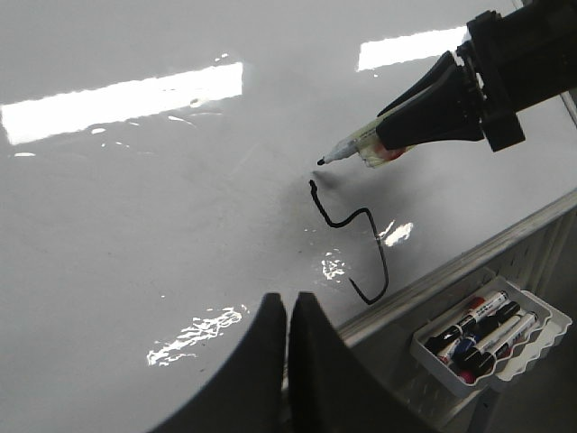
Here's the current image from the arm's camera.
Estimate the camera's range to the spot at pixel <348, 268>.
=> 37.9 cm
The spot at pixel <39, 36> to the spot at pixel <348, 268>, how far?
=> 28.9 cm
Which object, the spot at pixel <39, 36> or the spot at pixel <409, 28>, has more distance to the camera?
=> The spot at pixel <409, 28>
